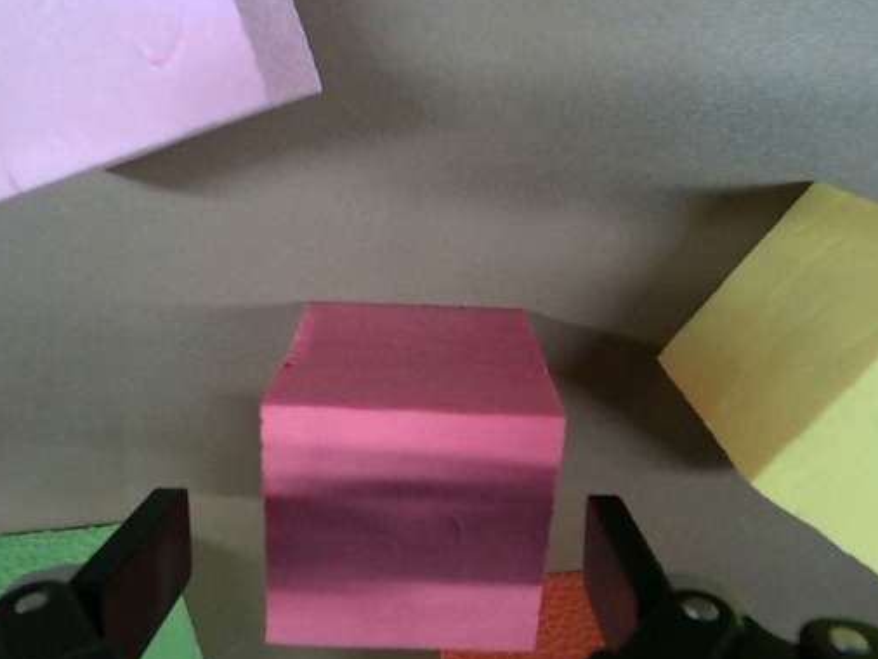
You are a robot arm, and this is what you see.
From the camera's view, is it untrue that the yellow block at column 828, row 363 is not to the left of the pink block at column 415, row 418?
no
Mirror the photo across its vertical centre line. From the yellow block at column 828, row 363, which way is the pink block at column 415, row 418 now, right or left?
right
